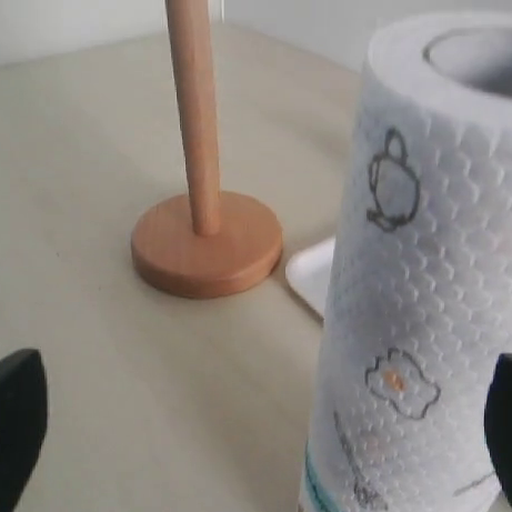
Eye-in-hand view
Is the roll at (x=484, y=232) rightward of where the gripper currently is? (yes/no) yes
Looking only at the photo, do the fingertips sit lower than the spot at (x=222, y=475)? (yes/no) No.
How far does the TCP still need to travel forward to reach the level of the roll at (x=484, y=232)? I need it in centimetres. 1.4 cm more.
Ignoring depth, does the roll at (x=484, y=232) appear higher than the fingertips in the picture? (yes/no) Yes.
